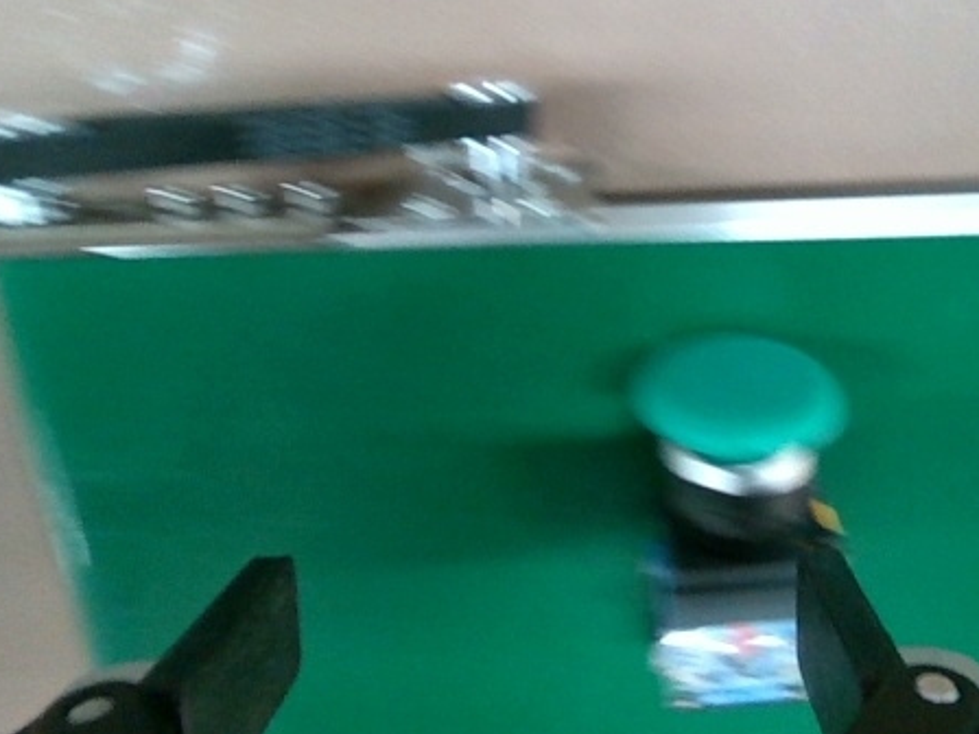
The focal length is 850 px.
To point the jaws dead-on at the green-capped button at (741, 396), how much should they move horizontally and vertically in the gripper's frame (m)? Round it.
Right 0.04 meters / up 0.03 meters
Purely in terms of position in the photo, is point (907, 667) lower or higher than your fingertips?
Lower
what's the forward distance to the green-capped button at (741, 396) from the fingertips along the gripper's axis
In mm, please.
20 millimeters
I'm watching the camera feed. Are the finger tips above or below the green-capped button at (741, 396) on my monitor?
Below
